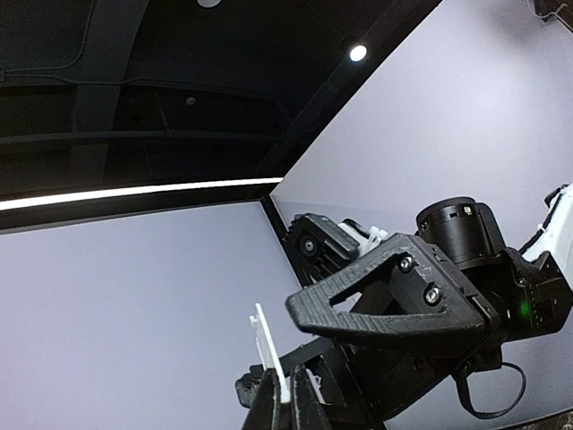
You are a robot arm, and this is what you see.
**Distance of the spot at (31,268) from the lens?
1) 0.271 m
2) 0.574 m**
2) 0.574 m

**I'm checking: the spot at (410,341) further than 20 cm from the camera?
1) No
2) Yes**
1) No

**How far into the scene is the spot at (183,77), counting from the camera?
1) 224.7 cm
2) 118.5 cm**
1) 224.7 cm

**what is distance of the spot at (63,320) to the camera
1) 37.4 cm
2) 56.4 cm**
2) 56.4 cm

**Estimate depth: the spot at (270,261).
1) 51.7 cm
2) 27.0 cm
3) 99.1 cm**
3) 99.1 cm

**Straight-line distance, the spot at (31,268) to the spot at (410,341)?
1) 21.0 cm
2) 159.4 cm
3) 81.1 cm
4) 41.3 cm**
3) 81.1 cm

